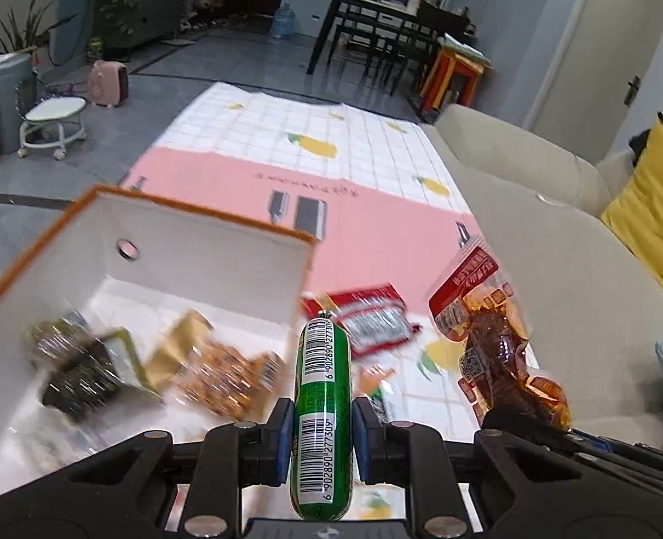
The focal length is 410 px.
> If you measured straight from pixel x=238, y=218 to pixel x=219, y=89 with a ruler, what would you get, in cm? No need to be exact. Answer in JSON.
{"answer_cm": 80}
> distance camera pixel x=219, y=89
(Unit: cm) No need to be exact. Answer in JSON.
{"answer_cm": 97}
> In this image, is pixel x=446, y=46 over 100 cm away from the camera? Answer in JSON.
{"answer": true}
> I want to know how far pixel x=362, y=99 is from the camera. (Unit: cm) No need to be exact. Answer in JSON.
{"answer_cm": 277}
